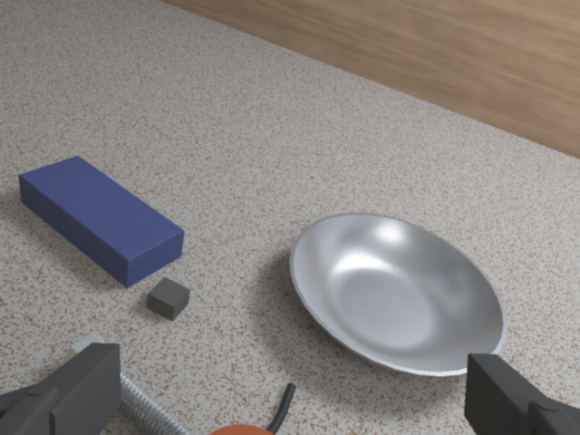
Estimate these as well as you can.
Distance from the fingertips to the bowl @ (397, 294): 0.277 m.
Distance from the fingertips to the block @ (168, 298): 0.208 m.
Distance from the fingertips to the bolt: 0.159 m.
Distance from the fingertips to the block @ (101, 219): 0.265 m.
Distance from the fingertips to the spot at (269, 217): 0.320 m.
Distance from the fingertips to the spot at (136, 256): 0.226 m.
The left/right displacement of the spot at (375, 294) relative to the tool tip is 0.066 m to the right.
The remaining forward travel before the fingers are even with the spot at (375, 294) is 0.254 m.
